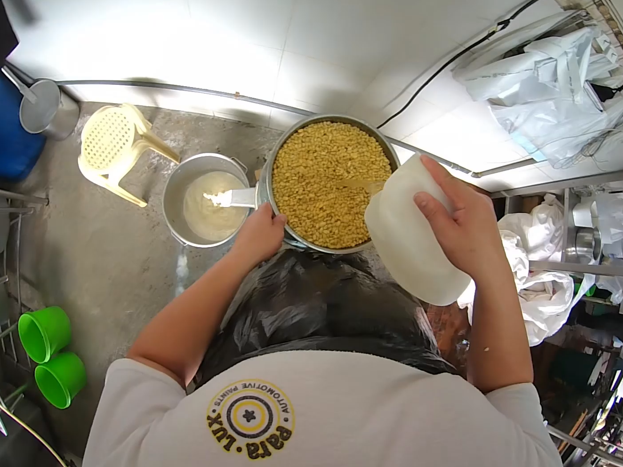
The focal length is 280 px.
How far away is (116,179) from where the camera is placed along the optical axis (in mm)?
855

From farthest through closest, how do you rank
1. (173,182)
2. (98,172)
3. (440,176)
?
(173,182), (98,172), (440,176)

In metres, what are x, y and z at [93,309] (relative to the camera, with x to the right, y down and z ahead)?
(-1.350, 0.461, 1.240)

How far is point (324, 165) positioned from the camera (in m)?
0.573

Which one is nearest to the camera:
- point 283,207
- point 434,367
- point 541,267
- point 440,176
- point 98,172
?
point 434,367

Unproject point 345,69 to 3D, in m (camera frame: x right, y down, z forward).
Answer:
(0.099, -0.516, 0.746)

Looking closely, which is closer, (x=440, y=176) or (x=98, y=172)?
(x=440, y=176)

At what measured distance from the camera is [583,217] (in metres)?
0.904

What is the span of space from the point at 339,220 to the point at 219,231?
2.933 feet

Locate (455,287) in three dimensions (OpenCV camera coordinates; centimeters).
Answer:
(22.9, 8.7, 38.9)

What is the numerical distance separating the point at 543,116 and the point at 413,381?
0.797 m

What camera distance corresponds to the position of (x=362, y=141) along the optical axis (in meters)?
0.580

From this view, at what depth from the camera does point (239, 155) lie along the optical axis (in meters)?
1.427

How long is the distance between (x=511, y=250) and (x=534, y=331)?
55.4cm

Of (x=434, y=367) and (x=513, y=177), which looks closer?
(x=434, y=367)

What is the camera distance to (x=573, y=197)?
891mm

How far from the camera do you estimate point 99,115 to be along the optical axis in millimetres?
781

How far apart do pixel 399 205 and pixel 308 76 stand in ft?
2.383

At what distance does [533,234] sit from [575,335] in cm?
219.5

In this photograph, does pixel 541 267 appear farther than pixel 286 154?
Yes

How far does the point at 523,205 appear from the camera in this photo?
1.313 metres

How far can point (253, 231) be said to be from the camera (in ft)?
1.520

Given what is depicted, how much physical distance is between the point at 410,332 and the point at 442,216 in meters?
0.146
